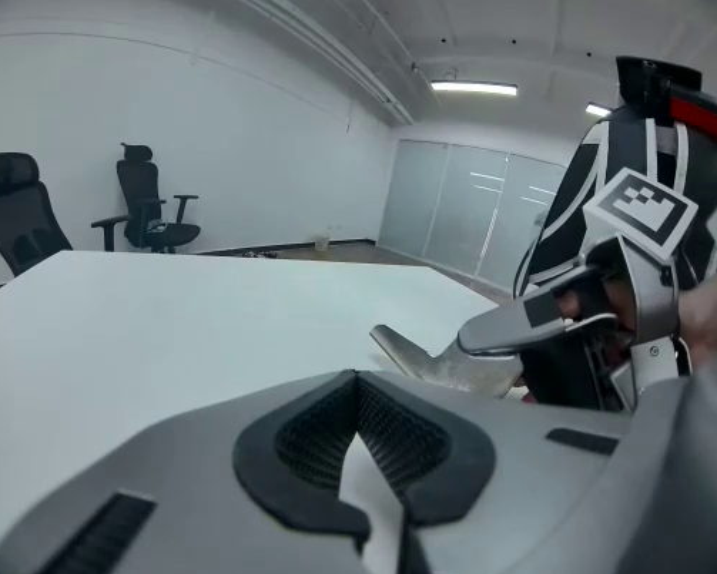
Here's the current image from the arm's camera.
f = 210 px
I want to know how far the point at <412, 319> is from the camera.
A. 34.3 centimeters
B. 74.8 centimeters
A. 34.3 centimeters
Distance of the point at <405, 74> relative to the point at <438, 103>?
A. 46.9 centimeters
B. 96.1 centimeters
B. 96.1 centimeters
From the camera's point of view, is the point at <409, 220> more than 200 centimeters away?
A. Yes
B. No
A. Yes
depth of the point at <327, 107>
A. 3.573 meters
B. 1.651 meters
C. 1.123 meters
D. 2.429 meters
D. 2.429 meters
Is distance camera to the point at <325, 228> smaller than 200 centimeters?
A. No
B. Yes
A. No
